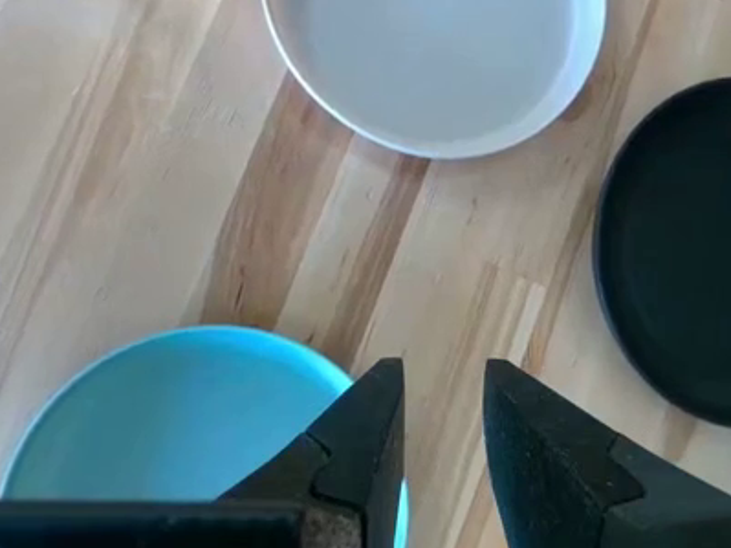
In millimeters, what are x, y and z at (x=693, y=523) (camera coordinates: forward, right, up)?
(44, 25, -19)

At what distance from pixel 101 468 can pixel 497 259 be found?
22.6 centimetres

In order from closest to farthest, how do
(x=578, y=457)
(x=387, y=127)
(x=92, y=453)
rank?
(x=578, y=457) → (x=92, y=453) → (x=387, y=127)

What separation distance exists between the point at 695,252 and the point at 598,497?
12.99 inches

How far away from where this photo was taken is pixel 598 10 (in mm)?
323

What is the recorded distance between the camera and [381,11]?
0.322 metres

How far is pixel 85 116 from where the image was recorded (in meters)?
0.300

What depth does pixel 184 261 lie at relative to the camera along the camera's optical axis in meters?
0.303

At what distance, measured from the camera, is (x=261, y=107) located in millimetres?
312

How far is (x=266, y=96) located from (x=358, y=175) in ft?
0.204

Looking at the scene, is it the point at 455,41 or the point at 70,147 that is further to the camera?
the point at 455,41

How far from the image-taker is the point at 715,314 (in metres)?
0.339

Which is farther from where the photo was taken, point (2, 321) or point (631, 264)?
point (631, 264)

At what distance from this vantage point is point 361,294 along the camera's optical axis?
314mm

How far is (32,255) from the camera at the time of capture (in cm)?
29.3

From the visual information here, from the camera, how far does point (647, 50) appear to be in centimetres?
34.5

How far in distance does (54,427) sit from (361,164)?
0.639 feet

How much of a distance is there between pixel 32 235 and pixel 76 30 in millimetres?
104

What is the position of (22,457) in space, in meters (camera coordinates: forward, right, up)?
(0.270, -0.153, -0.082)

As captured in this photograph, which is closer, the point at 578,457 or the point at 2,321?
the point at 578,457

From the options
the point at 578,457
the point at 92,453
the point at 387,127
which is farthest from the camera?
the point at 387,127

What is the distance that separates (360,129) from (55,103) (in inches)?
5.87

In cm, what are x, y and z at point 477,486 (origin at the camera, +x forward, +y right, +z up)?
(31.7, 6.1, -11.6)
